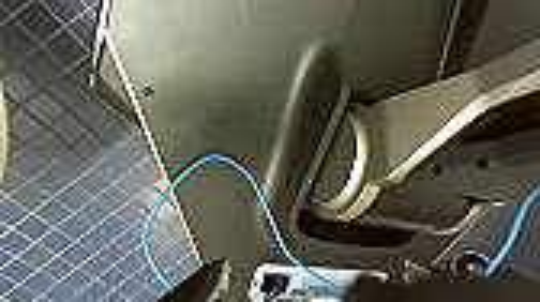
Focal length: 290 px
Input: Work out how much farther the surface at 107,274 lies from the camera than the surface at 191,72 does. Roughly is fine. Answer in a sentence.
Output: Behind the surface at 191,72, at a greater camera distance, sits the surface at 107,274, by 40 cm.
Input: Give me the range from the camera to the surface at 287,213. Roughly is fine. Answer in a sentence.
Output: The distance from the camera to the surface at 287,213 comes out to 33 cm.
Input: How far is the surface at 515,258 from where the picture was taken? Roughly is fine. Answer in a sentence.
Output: In this image, the depth of the surface at 515,258 is roughly 123 cm.
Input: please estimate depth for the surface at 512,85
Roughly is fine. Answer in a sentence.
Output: The picture puts the surface at 512,85 at a depth of 19 cm.
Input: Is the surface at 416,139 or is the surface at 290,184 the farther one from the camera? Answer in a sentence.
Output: Comparing how far the surface at 416,139 and the surface at 290,184 are from the camera, the farther is the surface at 290,184.
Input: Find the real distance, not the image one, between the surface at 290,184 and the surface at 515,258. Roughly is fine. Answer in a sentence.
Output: A string stretched from the surface at 290,184 to the surface at 515,258 would measure 145 cm.
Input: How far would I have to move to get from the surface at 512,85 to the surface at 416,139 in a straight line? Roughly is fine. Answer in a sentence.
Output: The vector from the surface at 512,85 to the surface at 416,139 has a length of 7 cm.
